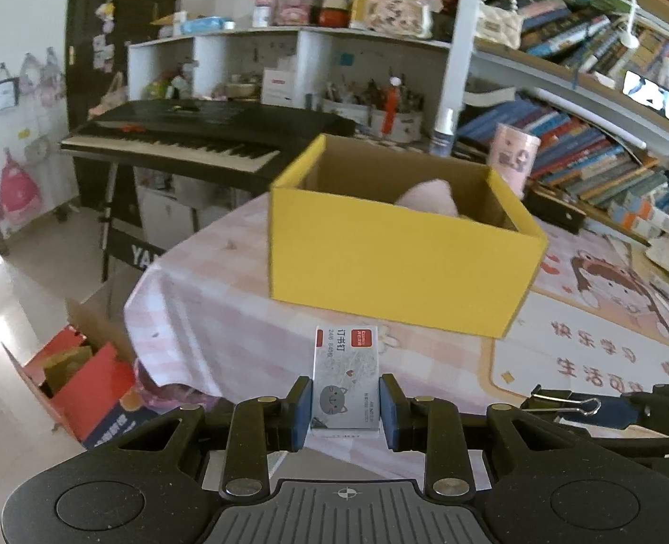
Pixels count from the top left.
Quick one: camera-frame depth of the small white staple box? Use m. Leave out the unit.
0.145
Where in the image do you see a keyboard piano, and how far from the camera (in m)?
column 196, row 137, 0.765m
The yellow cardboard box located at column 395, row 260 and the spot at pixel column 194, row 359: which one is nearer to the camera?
yellow cardboard box located at column 395, row 260
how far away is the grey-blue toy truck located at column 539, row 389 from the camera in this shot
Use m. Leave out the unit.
can't see any grey-blue toy truck
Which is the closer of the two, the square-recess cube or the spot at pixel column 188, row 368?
not in this picture
